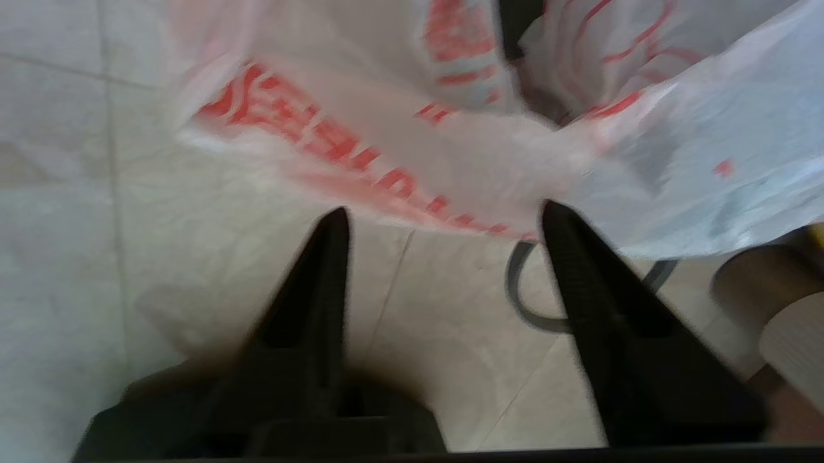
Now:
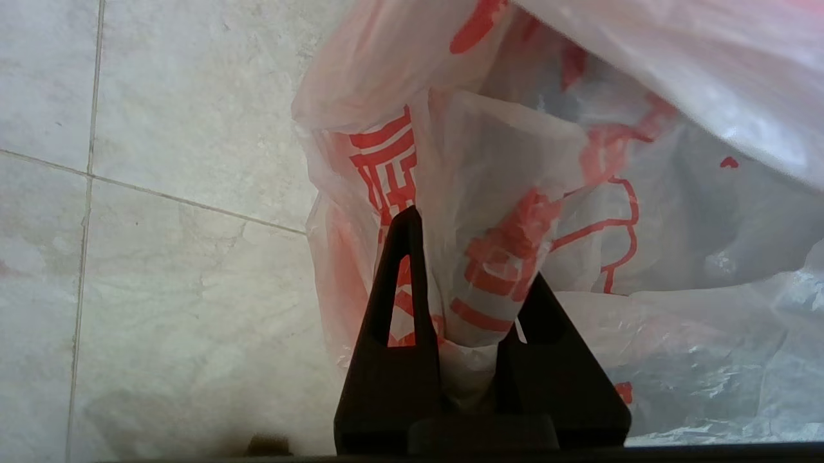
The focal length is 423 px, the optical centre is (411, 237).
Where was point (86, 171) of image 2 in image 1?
[102, 74]
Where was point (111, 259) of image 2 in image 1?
[138, 160]
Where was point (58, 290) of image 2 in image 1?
[95, 193]
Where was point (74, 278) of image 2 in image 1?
[108, 181]
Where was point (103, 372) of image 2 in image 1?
[146, 268]
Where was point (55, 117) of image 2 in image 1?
[65, 21]
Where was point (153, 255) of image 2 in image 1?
[174, 153]
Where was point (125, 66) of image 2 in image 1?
out of view
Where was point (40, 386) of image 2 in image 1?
[95, 285]
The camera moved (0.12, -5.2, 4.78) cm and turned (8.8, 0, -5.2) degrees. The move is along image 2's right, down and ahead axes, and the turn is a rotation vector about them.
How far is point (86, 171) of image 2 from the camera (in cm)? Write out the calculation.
Match in image 1: (102, 74)
Lens distortion: small
Without the rotation = (102, 74) rotated by (-8.8, 0, 5.2) degrees = (130, 119)
Shift in y = 119 - 171 = -52 px
Pixels from centre = 119 - 237 = -118 px
Depth = (focal length * move down - pixels from centre * move ahead) / shift = (423 * (-5.2) - (-118) * 4.78) / (-52) = (-2199.6 - (-564.04)) / (-52) = -1635.56 / (-52) = 31.5 cm
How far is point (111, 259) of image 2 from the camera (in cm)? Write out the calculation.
Match in image 1: (138, 160)
Lens distortion: small
Without the rotation = (138, 160) rotated by (-8.8, 0, 5.2) degrees = (149, 202)
Shift in y = 202 - 259 = -57 px
Pixels from centre = 202 - 237 = -35 px
Depth = (focal length * move down - pixels from centre * move ahead) / shift = (423 * (-5.2) - (-35) * 4.78) / (-57) = (-2199.6 - (-167.3)) / (-57) = -2032.3 / (-57) = 35.7 cm
